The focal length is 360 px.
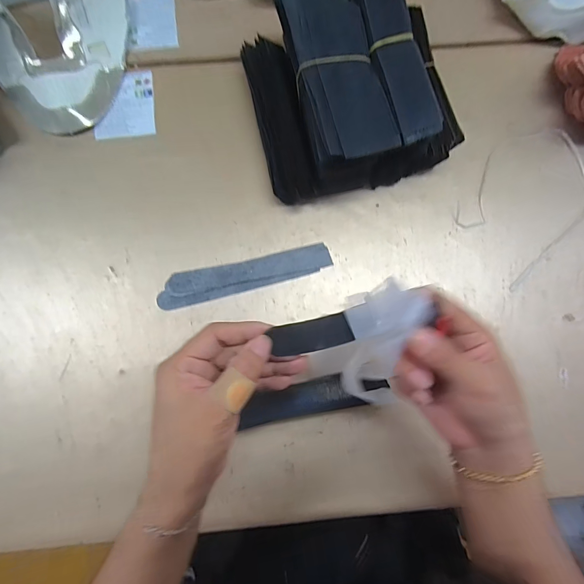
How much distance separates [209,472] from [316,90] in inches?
13.26

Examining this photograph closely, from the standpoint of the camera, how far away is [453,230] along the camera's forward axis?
407mm

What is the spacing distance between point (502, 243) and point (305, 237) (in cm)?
22.4

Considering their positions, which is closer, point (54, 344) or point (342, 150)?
point (342, 150)

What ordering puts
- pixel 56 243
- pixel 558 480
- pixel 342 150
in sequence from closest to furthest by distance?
1. pixel 342 150
2. pixel 558 480
3. pixel 56 243

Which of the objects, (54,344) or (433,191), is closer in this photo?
(54,344)

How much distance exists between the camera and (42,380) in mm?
370

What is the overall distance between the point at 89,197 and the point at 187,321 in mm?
188

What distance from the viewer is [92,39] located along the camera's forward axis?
16.67 inches

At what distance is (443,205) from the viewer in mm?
413

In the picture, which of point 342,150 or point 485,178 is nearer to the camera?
point 342,150

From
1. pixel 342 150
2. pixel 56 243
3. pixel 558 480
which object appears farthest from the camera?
pixel 56 243

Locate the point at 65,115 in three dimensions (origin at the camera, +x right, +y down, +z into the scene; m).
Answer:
(-0.262, -0.205, 0.415)

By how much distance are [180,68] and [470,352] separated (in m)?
0.454

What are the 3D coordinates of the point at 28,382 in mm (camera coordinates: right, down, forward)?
(-272, 94, 370)

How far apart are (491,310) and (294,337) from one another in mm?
258

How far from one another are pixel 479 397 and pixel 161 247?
338 mm

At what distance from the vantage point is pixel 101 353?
377mm

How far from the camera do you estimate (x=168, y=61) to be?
1.448ft

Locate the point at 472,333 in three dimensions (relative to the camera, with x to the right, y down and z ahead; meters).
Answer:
(0.123, 0.028, 0.244)

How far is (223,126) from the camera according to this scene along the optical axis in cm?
43.2

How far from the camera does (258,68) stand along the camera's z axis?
0.393 metres

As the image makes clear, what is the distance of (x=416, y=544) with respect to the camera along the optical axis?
361 millimetres
